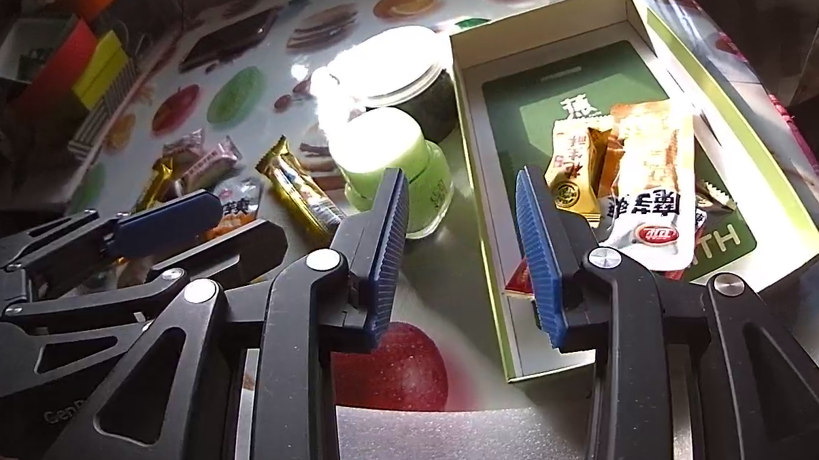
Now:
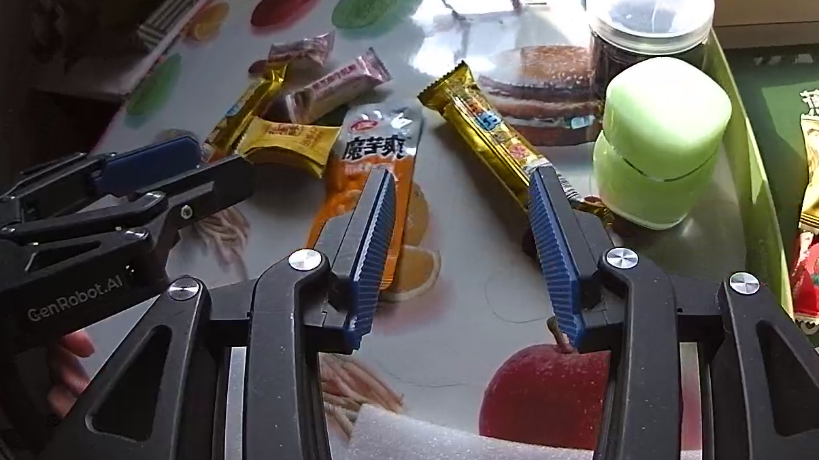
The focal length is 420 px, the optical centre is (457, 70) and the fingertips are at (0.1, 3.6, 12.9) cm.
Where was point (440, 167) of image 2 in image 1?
[274, 216]
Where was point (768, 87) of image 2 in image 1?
[527, 104]
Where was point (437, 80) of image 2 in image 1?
[267, 153]
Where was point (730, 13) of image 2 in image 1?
[489, 49]
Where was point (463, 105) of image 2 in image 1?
[276, 169]
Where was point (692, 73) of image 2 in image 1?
[395, 116]
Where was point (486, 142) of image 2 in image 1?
[287, 193]
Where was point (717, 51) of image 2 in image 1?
[454, 89]
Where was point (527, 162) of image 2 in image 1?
[311, 202]
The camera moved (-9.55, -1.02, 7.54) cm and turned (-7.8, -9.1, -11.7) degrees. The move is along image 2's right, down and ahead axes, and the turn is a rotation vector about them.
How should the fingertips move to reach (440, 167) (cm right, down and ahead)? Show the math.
In image 1: (274, 216)
Lens distortion: too large to triangulate
Estimated depth ~ 22.6 cm
Right of the camera = (x - centre x) * depth / focal length = (440 - 457) * 22.6 / 420 = -0.9 cm
Down from the camera = (y - centre y) * depth / focal length = (167 - 70) * 22.6 / 420 = 5.2 cm
From the fingertips = (right, down, depth) - fingertips = (-0.9, 5.2, 22.6) - (0.1, 3.6, 12.9) = (-1.0, 1.6, 9.7) cm
Would closing now pinch that exact spot? no
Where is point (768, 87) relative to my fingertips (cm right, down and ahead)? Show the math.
In image 1: (527, 104)
Lens distortion: too large to triangulate
Estimated depth ~ 20.1 cm
Right of the camera ~ 18.6 cm
Down from the camera ~ 1.0 cm
From the fingertips = (right, down, depth) - fingertips = (18.6, 1.0, 20.1) - (0.1, 3.6, 12.9) = (18.5, -2.6, 7.2) cm
Would closing now pinch that exact spot? no
